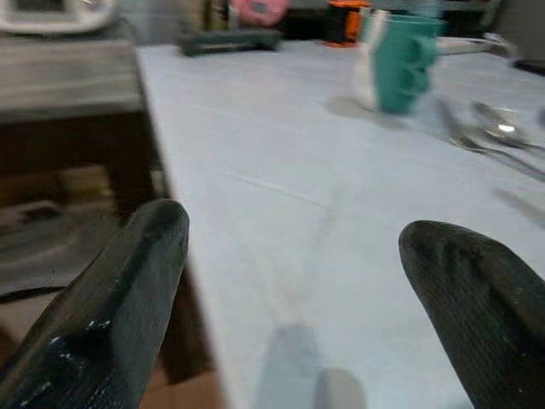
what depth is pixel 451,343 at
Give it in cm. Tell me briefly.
Around 8.0 cm.
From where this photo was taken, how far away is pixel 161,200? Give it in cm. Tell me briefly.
About 9.7 cm from the camera.
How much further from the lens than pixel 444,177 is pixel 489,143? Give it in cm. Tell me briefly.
Roughly 5.6 cm.
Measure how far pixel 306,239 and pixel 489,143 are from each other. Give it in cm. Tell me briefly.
~23.6 cm
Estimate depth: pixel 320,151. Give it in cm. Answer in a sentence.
It's 30.5 cm away.
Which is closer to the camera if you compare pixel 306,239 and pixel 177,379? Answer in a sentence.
Pixel 306,239 is in front.
